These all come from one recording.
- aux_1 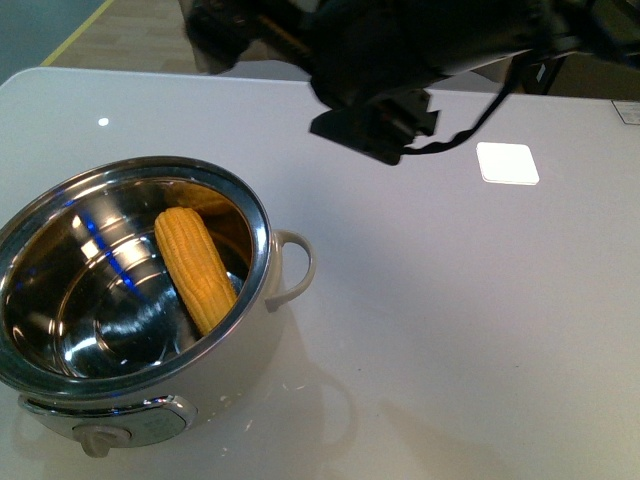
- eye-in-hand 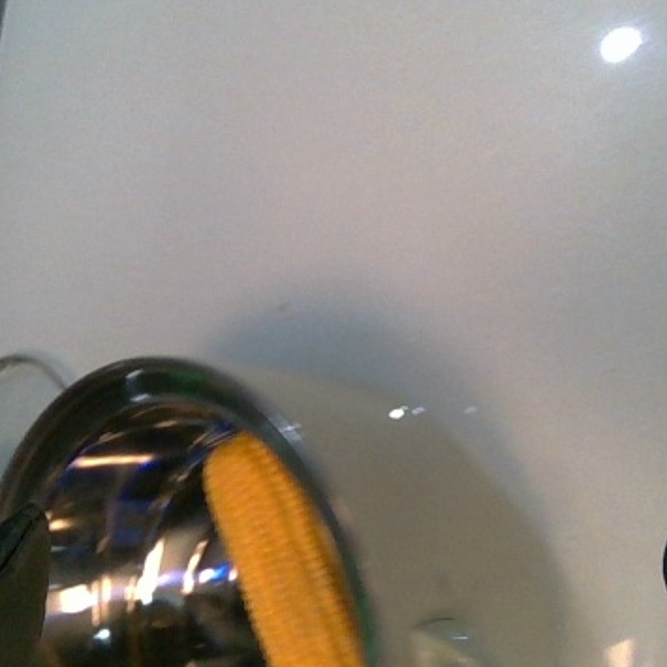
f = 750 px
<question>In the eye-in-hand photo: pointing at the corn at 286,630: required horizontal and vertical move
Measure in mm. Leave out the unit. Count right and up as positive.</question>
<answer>-12, -169</answer>
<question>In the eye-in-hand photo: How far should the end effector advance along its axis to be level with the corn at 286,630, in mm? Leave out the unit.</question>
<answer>129</answer>
